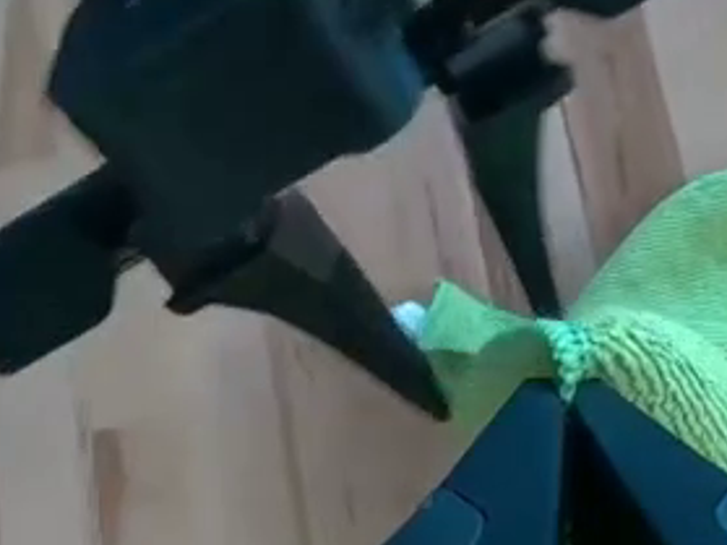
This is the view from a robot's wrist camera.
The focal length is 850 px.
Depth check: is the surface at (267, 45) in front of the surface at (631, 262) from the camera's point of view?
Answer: yep
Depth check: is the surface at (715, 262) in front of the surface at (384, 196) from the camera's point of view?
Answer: yep
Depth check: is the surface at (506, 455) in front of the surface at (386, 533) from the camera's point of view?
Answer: yep
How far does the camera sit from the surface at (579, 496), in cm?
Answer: 8.6
